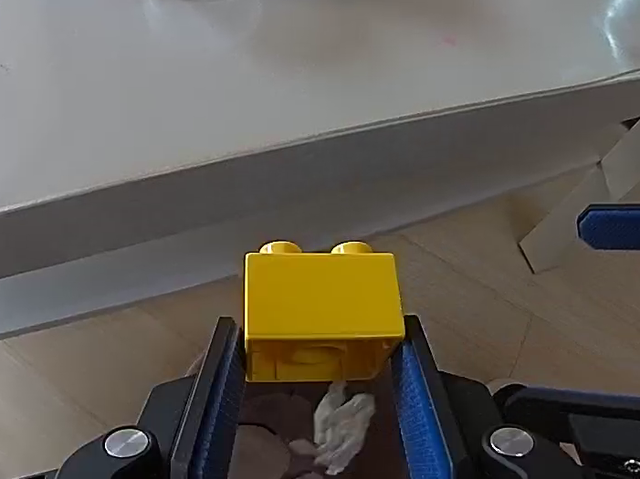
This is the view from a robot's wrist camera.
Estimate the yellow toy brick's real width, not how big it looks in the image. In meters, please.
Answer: The real width of the yellow toy brick is roughly 0.032 m.
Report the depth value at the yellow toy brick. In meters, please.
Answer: The z-distance from the camera to the yellow toy brick is 0.110 m.
